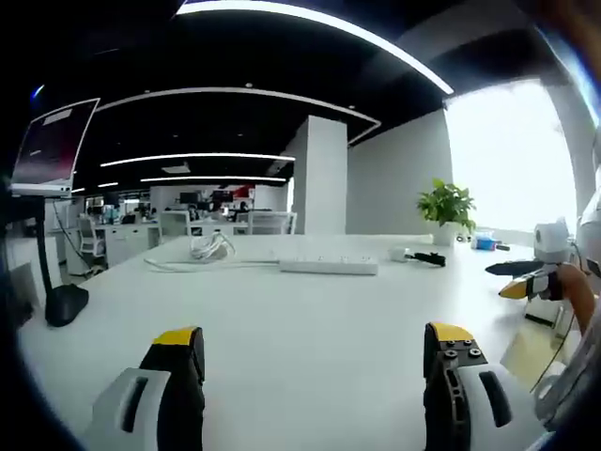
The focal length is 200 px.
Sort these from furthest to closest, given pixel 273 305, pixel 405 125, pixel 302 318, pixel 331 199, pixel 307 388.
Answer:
pixel 331 199 > pixel 405 125 > pixel 273 305 > pixel 302 318 > pixel 307 388

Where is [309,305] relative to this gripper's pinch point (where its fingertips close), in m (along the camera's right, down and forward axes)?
(0.002, 0.035, 0.114)

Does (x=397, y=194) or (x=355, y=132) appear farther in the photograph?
(x=355, y=132)

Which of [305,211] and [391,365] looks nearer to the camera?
[391,365]

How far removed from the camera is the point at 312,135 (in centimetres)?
299.4

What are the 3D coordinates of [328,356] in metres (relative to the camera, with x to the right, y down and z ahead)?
(0.015, 0.096, 0.139)

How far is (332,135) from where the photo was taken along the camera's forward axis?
3.110 m

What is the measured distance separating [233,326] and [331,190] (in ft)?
10.616

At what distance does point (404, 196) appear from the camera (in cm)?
261.0

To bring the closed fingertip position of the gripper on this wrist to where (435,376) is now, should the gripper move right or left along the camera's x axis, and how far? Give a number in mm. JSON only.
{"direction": "right", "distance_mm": 56}

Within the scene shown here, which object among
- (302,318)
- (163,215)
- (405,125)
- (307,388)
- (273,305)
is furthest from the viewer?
(405,125)

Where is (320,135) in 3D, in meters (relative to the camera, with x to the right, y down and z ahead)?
(0.186, -1.706, 3.040)

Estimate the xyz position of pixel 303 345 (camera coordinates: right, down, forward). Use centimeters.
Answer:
(-0.5, 9.4, 15.5)

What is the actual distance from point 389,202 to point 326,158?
1260 mm

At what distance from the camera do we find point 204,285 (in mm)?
277

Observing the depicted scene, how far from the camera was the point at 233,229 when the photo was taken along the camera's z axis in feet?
8.140

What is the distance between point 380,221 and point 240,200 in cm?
349.1

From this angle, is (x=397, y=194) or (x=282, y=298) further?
(x=397, y=194)

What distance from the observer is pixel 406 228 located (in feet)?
8.541

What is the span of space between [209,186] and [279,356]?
5.500m

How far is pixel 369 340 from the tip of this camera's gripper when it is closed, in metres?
0.081

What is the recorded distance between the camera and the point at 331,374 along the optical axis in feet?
0.387

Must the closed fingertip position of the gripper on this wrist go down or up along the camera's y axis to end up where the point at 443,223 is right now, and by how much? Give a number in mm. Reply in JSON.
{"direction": "up", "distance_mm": 120}

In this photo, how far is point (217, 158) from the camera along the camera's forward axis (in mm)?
4500

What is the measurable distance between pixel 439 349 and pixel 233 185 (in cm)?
546.2

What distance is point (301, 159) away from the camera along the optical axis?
3.242 meters

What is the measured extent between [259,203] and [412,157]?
12.282 feet
